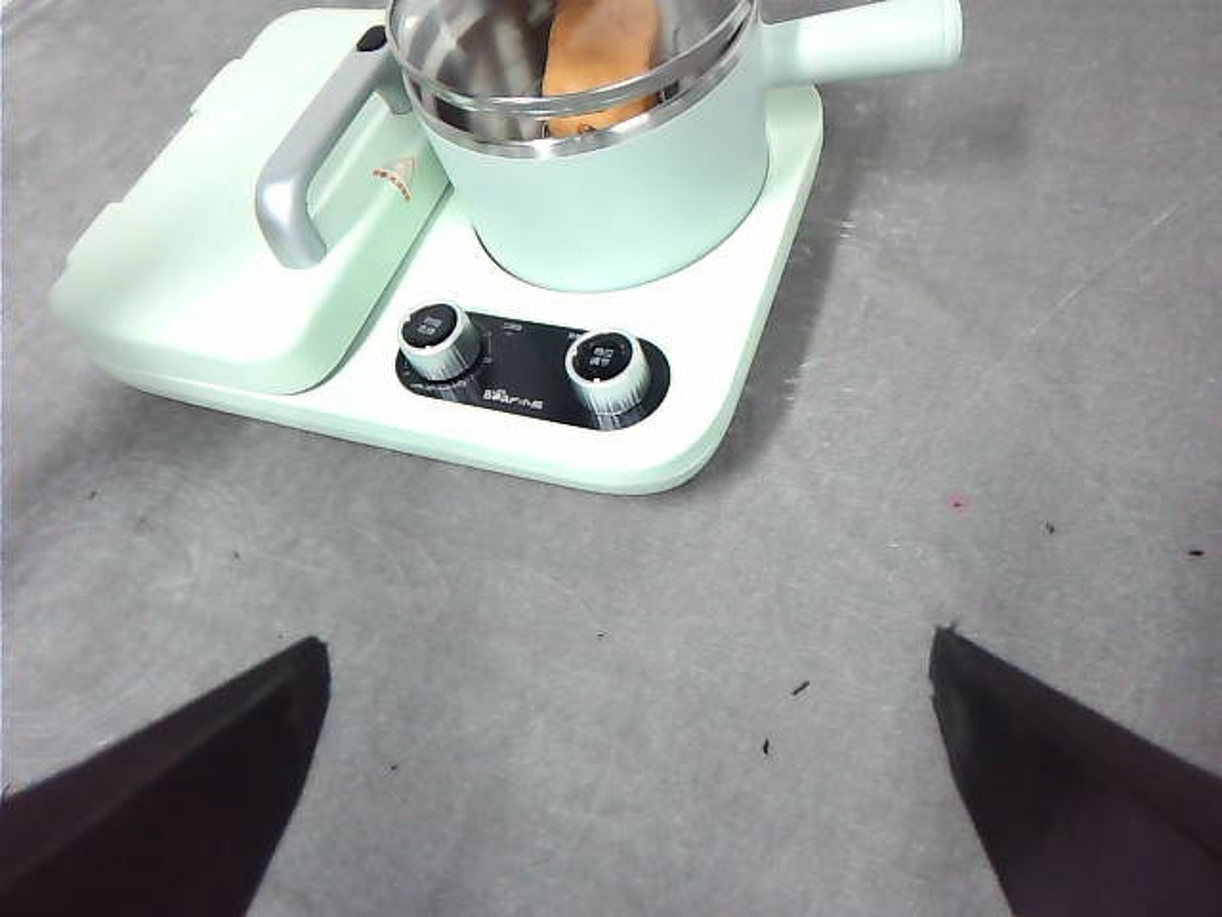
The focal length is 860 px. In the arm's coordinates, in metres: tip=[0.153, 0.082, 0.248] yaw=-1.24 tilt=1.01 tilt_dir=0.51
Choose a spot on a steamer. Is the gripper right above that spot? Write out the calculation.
Steamer: pixel (613, 182)
Where the gripper would land: (799, 906)
Error right in the picture: about -0.034 m
Error up in the picture: about 0.245 m
Picture right, in the arm's axes = (cos(yaw), sin(yaw)) = (cos(-1.24), sin(-1.24)) = (0.325, -0.946)
Picture up, in the arm's axes = (-sin(yaw), cos(yaw)) = (0.946, 0.325)
Move = error right * picture right + error up * picture up = -0.034 * (0.325, -0.946) + 0.245 * (0.946, 0.325) = (0.221, 0.112) m
New position = tip + move = (0.153, 0.082) + (0.221, 0.112) = (0.374, 0.194) m
Length of the move = sqrt(0.221^2 + 0.112^2) = 0.248 m
Lined up (within 0.02 m)? 0.248 >= 0.02, so no
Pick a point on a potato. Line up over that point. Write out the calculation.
Potato: pixel (608, 58)
Where the gripper would land: (799, 906)
Error right in the picture: about -0.032 m
Error up in the picture: about 0.302 m
Picture right, in the arm's axes = (cos(yaw), sin(yaw)) = (cos(-1.24), sin(-1.24)) = (0.325, -0.946)
Picture up, in the arm's axes = (-sin(yaw), cos(yaw)) = (0.946, 0.325)
Move = error right * picture right + error up * picture up = -0.032 * (0.325, -0.946) + 0.302 * (0.946, 0.325) = (0.275, 0.128) m
New position = tip + move = (0.153, 0.082) + (0.275, 0.128) = (0.428, 0.210) m
Length of the move = sqrt(0.275^2 + 0.128^2) = 0.303 m
Lined up already (within 0.02 m)? 0.303 >= 0.02, so no
